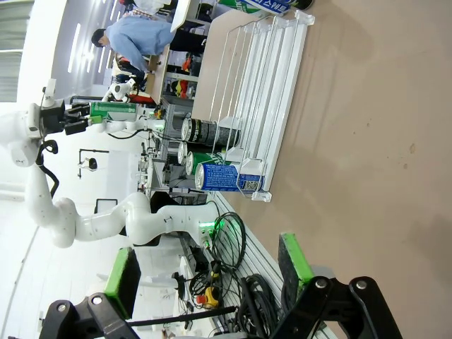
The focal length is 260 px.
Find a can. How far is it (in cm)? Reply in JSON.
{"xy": [212, 176], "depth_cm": 47.8}
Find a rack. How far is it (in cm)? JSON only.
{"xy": [261, 73], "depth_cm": 56.7}
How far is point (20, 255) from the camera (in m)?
2.561
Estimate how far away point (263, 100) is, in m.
0.554
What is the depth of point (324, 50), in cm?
38.4
